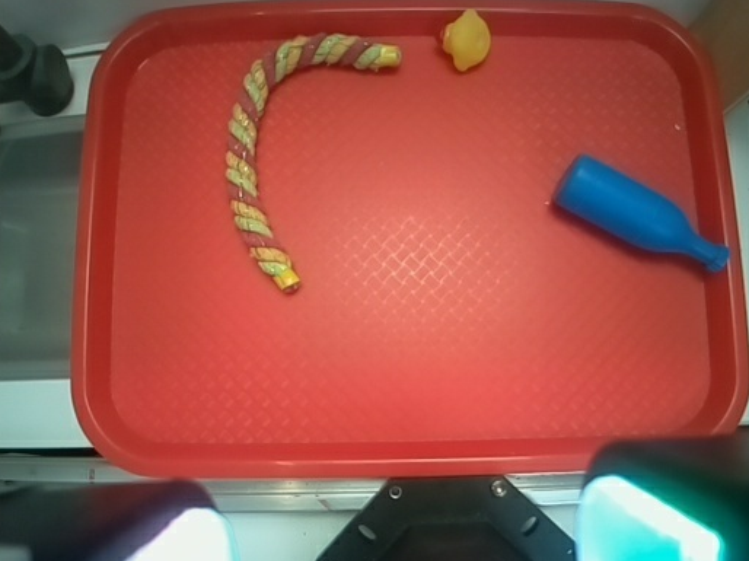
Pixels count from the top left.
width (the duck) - 0.031 m
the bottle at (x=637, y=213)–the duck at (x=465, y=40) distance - 0.151 m
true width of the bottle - 0.034 m
